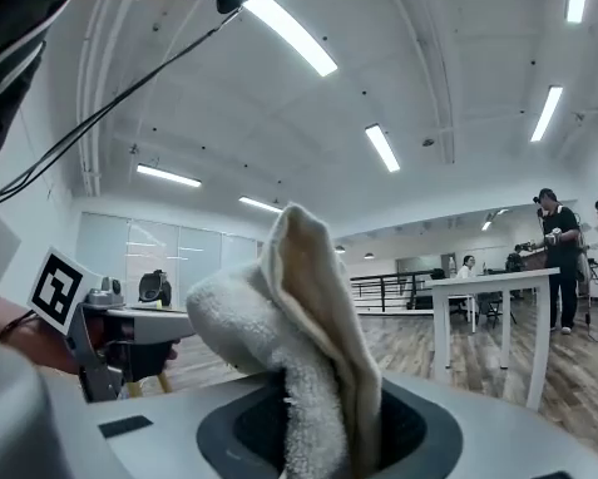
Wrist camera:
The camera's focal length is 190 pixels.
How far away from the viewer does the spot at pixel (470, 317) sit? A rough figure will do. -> 231 centimeters
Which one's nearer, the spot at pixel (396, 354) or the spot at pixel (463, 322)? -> the spot at pixel (396, 354)
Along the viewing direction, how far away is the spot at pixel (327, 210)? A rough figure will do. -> 547 centimeters
